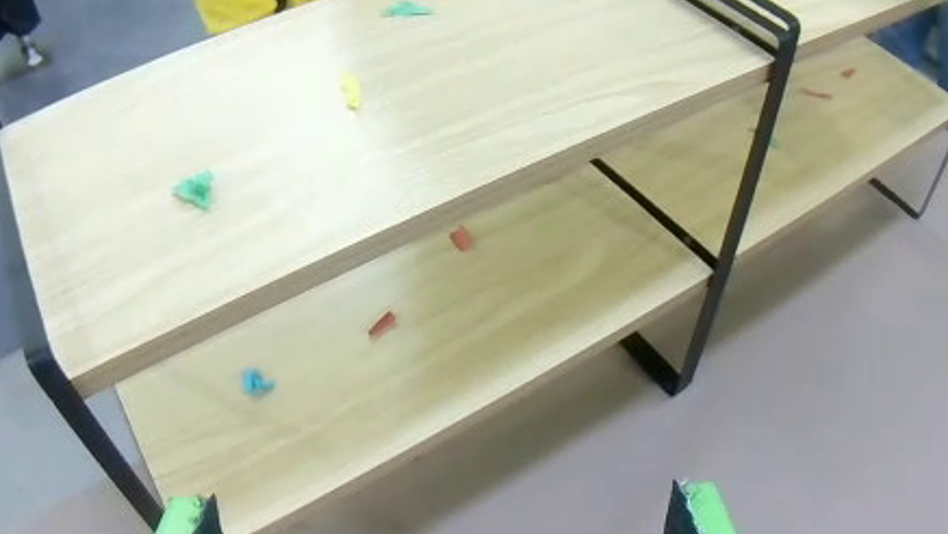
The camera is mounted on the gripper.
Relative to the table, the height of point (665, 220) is 15.9 cm.
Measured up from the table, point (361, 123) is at 34.3 cm.
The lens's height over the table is 57.2 cm.
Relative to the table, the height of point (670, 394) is 0.0 cm.
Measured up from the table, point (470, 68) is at 34.2 cm.
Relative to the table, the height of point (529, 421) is 0.0 cm.
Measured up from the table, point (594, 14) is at 34.2 cm.
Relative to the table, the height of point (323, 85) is 34.3 cm.
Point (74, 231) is 34.5 cm above the table.
